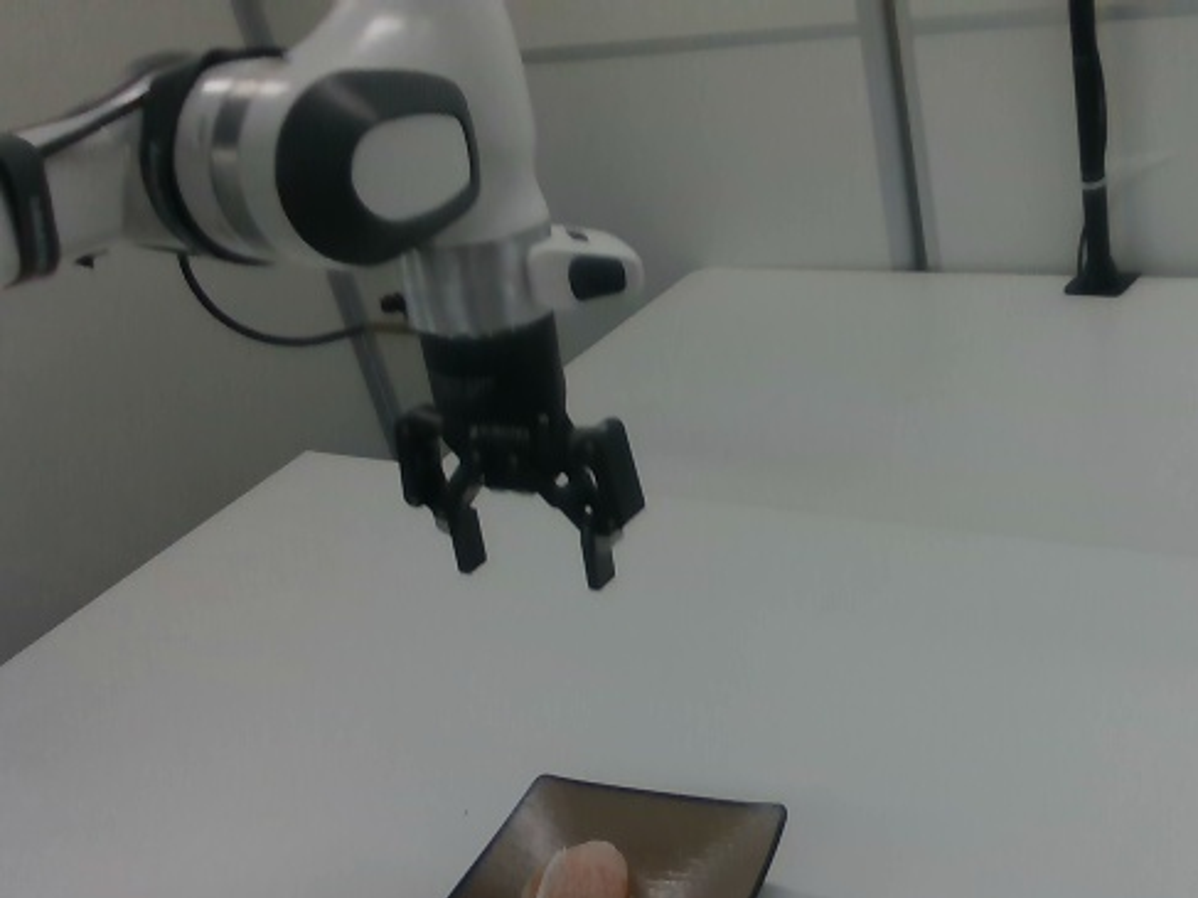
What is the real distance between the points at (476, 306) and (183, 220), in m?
0.15
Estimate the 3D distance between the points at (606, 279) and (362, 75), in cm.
17.4
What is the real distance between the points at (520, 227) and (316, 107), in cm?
14.1
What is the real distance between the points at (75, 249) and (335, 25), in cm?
16.1
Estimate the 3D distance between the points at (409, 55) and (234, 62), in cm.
8.6
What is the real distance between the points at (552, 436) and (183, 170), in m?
0.23
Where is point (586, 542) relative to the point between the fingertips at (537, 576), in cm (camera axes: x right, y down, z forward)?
3.6, -2.0, -4.3
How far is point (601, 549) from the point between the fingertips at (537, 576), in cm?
6.1
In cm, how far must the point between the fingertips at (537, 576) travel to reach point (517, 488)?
6.7
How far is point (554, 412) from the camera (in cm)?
84.0
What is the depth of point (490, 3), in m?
0.74
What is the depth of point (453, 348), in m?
0.81
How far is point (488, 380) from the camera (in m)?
0.81
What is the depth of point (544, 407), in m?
0.83
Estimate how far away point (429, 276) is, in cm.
77.9
